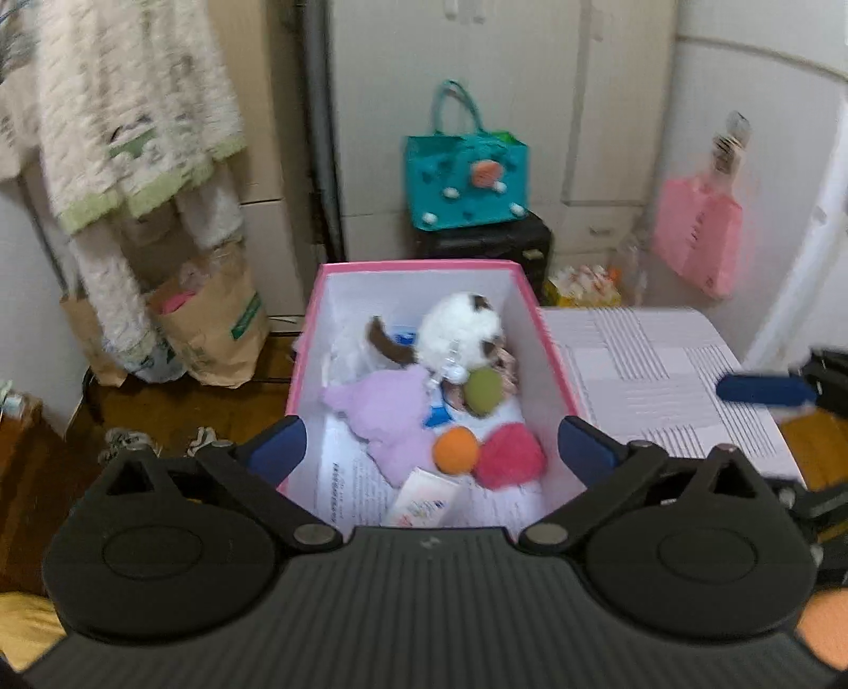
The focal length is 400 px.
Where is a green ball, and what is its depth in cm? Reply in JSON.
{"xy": [484, 388], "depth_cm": 37.5}
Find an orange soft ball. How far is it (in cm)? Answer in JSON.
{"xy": [455, 448], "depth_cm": 32.8}
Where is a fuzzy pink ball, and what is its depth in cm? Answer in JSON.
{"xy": [510, 453], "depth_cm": 32.2}
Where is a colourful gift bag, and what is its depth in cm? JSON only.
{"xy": [464, 180], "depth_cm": 88.0}
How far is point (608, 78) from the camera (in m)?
0.912
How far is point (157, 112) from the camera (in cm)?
57.0
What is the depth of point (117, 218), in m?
0.573
